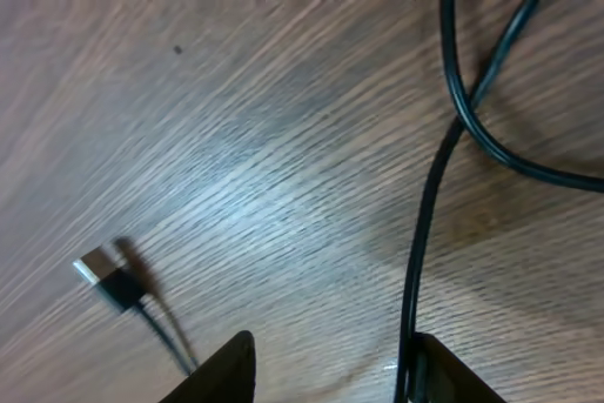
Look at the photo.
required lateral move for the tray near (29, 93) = Not in this picture
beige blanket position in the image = Not found
hand lateral shift for the plug near (106, 280) = Left by 4.0 in
